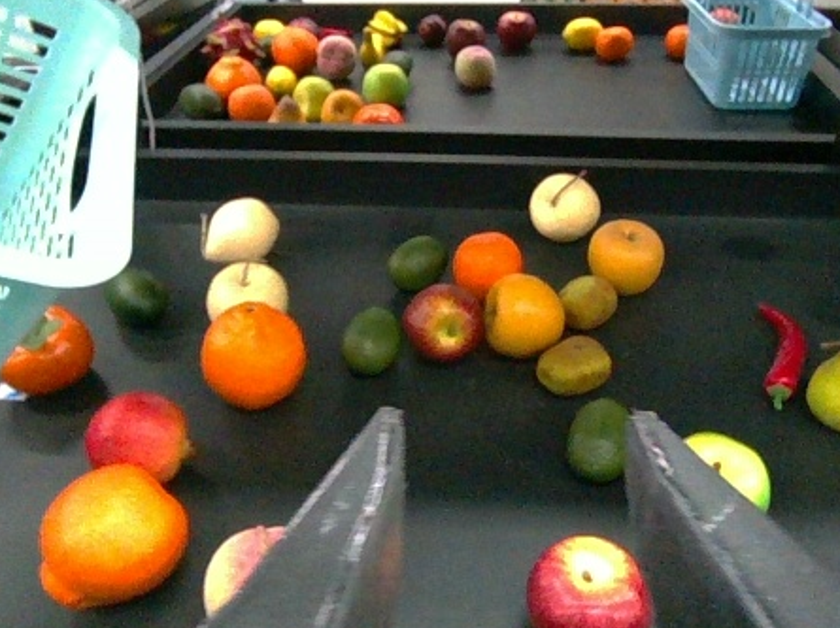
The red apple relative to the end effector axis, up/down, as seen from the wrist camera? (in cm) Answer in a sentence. Offset is 35.5 centimeters down.
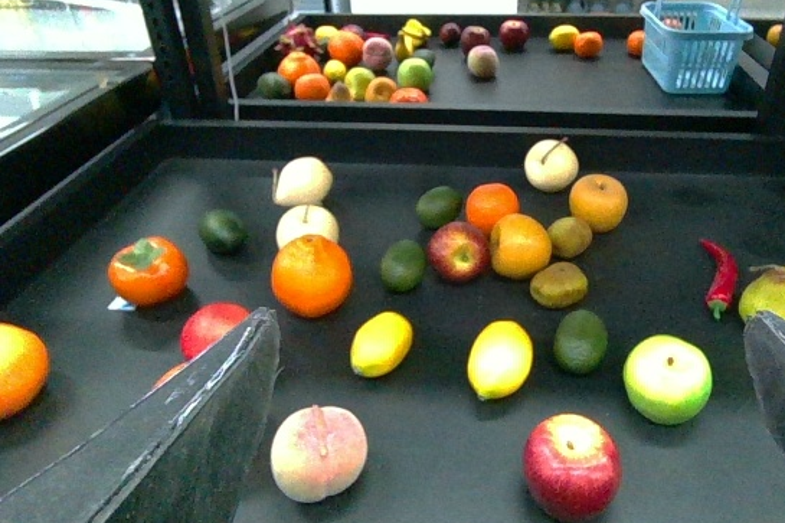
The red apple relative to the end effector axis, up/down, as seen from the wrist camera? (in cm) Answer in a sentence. Offset is 35.3 centimeters down.
